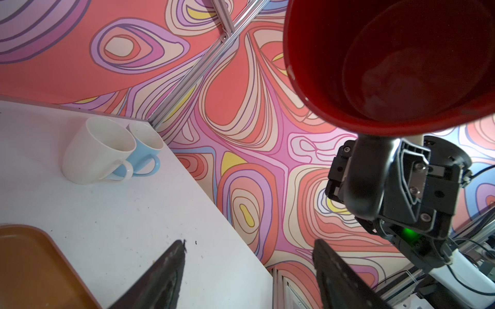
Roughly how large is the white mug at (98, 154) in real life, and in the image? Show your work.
Actual size ≈ 11.1 cm
Edges: (96, 181), (103, 117)
Size in the image = √((103 - 96)² + (181 - 117)²) = 64 px
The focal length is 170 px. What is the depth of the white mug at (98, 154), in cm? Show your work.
Distance = focal length · actual size / size in the image = 170 · 11.1 / 64 = 29.5 cm
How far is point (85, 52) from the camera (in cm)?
38.4
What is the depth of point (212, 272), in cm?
41.3
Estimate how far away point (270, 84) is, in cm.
64.7
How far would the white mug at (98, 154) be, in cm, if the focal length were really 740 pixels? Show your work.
Distance = focal length · actual size / size in the image = 740 · 11.1 / 64 = 128.3 cm
